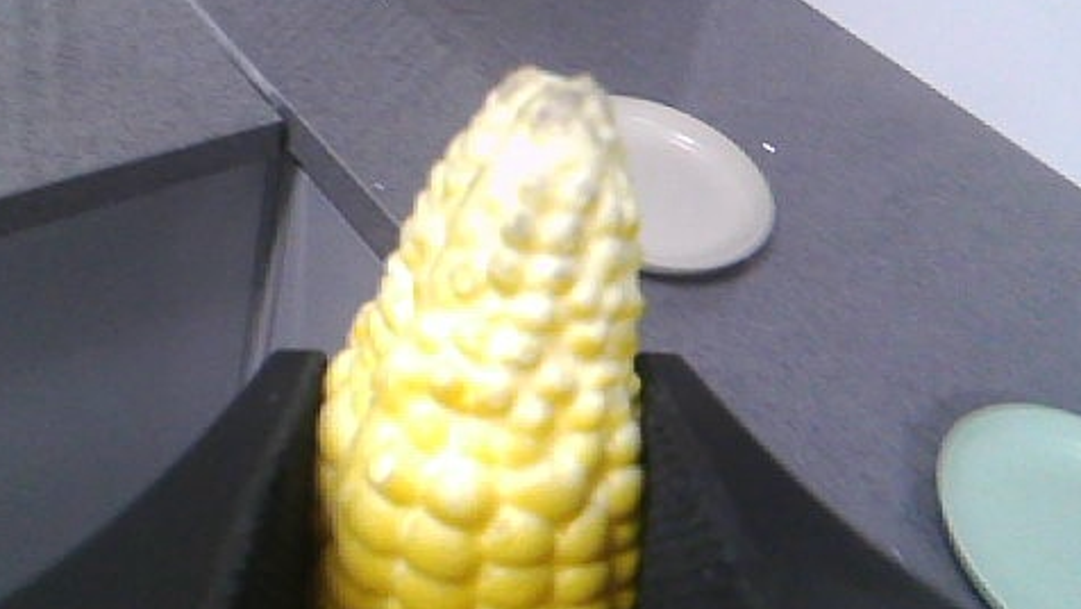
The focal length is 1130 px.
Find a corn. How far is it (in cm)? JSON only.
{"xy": [478, 473], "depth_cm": 9.9}
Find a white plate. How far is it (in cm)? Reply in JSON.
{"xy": [705, 201], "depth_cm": 88.2}
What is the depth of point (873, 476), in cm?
71.4
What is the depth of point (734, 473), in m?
0.096
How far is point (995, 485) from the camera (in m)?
0.718
